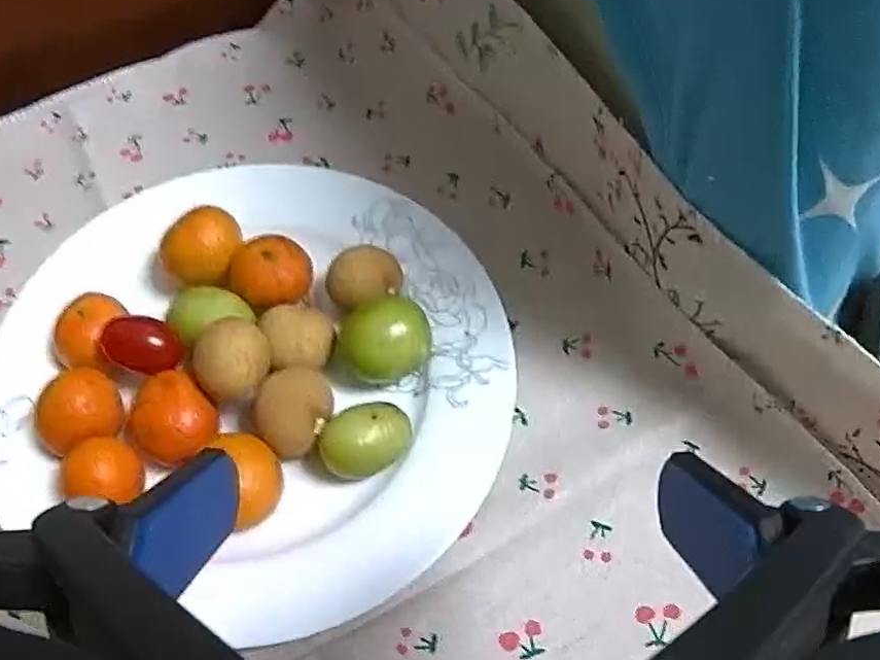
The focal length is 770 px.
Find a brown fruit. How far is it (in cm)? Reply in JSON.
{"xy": [294, 400], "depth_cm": 24.6}
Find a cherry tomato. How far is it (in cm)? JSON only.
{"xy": [140, 344], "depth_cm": 25.3}
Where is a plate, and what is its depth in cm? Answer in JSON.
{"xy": [335, 549], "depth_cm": 23.1}
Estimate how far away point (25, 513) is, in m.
0.23
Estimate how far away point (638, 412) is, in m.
0.27
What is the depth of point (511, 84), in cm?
30.4
